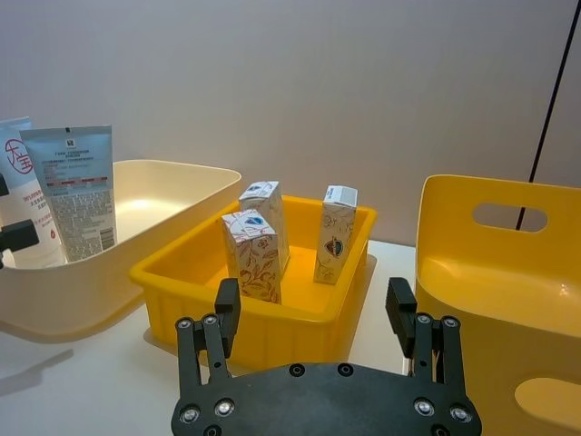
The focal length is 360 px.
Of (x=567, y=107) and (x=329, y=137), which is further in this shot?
(x=329, y=137)

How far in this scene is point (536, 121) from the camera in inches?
16.23

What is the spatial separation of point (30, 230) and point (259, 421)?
0.774 feet

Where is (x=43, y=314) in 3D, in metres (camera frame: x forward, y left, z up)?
(0.304, 0.215, -0.083)

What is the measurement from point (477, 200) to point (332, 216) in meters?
0.19

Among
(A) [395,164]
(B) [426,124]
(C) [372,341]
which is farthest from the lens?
(A) [395,164]

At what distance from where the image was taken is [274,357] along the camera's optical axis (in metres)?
0.28

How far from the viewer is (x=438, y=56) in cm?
42.4

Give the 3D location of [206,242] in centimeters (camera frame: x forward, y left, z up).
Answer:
(39.7, 9.5, -2.7)

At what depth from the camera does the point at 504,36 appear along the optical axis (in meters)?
0.39

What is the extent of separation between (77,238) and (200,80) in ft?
1.00

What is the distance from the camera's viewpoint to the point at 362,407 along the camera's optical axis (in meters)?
0.10

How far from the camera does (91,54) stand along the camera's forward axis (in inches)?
23.58

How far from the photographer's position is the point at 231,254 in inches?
12.55

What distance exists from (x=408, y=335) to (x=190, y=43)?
53.0 cm

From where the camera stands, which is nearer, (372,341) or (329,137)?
(372,341)

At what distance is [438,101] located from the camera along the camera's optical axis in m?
0.44

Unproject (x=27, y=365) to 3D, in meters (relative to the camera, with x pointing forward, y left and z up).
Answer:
(0.296, 0.222, -0.124)

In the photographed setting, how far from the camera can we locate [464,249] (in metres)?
0.45

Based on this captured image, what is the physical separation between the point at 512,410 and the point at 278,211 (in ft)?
0.92

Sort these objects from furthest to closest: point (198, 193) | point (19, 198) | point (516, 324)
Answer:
point (198, 193) → point (19, 198) → point (516, 324)

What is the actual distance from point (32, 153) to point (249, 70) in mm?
298

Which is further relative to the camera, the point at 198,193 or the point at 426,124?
the point at 198,193
